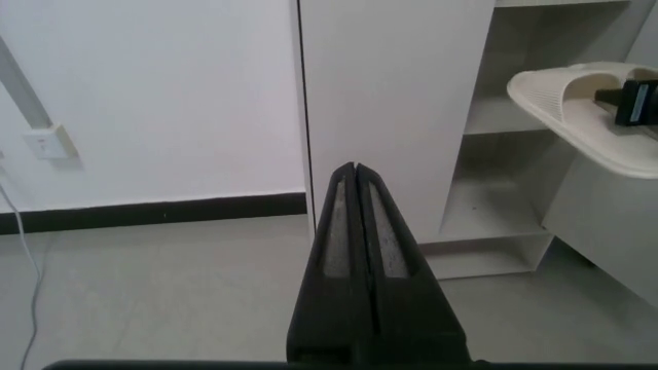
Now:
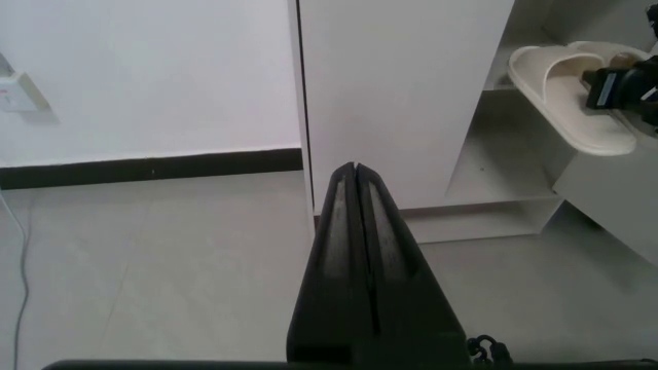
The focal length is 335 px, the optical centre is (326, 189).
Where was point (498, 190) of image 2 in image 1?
[491, 227]
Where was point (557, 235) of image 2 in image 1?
[551, 273]
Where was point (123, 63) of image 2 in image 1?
[148, 116]
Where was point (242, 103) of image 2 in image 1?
[251, 151]
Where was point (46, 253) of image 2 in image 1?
[58, 293]
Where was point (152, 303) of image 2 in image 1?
[158, 341]
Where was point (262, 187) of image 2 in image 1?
[268, 229]
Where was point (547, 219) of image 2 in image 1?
[540, 256]
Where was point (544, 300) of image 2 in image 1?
[544, 336]
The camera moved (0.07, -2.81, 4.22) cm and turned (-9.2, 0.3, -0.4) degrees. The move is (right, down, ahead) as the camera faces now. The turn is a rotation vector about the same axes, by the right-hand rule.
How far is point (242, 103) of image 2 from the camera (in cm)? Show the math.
In image 1: (251, 151)
Lens distortion: small
With the camera's turn undone = (251, 151) rotated by (9.2, -0.3, 0.4) degrees = (247, 94)
Disparity in y = 94 - 103 = -9 px, too small to triangulate
Estimated depth ≈ 62.5 cm
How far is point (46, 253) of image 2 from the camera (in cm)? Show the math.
In image 1: (58, 293)
Lens distortion: small
With the camera's turn undone = (58, 293) rotated by (9.2, -0.3, 0.4) degrees = (64, 235)
Disparity in x = 64 - 46 = 18 px
Pixels from centre = 64 - 326 = -262 px
Depth = (focal length · move right - pixels from centre · move ahead) / disparity = (335 · 0.07 - (-262) · 4.22) / 18 = (23.45 - (-1105.64)) / 18 = 1129.09 / 18 = 62.7 cm
